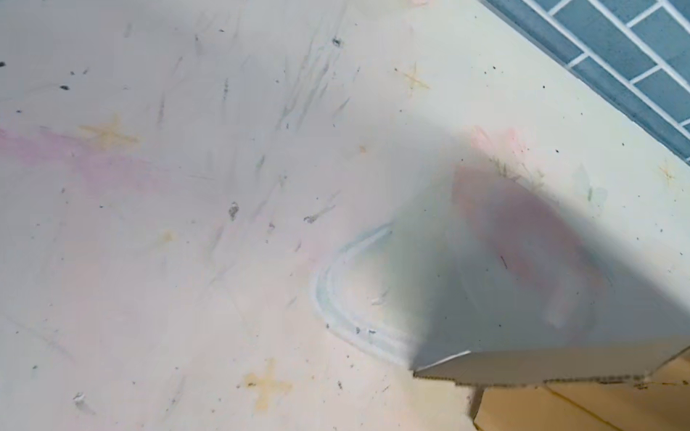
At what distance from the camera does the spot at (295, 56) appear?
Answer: 317 mm
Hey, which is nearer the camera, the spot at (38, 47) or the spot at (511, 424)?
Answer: the spot at (38, 47)
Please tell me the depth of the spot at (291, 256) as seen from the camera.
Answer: 278 mm
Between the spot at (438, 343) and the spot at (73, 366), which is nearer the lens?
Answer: the spot at (73, 366)
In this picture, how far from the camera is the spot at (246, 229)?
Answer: 273 mm
